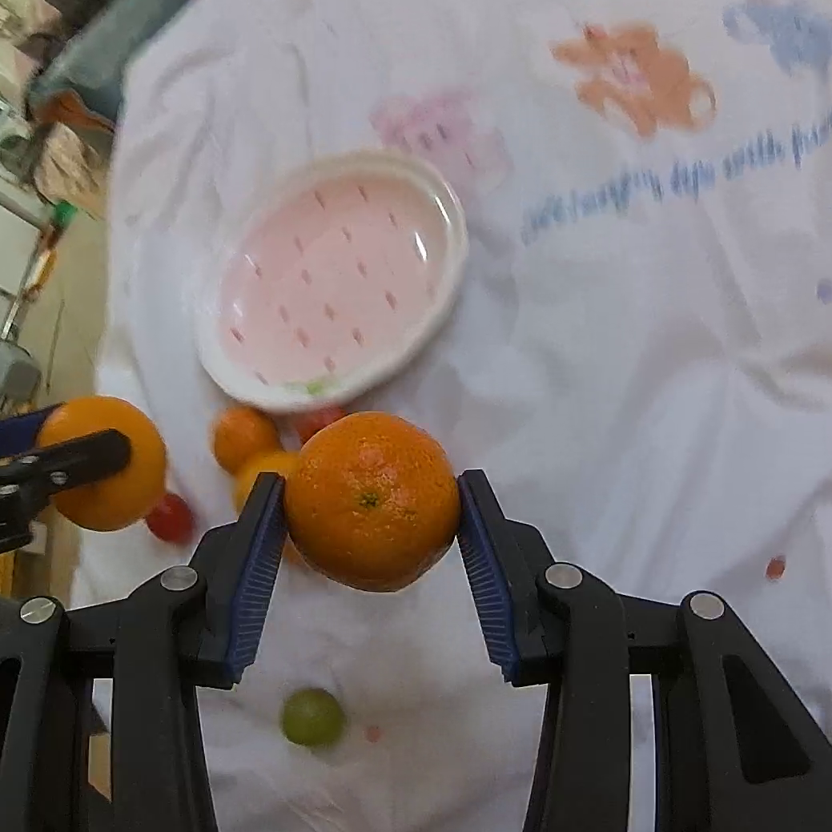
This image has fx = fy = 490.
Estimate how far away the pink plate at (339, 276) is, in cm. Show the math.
Real span: about 19.5 cm
Edges: (225, 390), (440, 175)
Apparent span = sqrt((440 - 225)^2 + (390 - 175)^2) = 304 px
Distance = focal length * real span / apparent span = 490 * 19.5 / 304 = 31.4 cm
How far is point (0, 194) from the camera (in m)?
1.977
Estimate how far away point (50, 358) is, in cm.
164.7
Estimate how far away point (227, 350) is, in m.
0.329
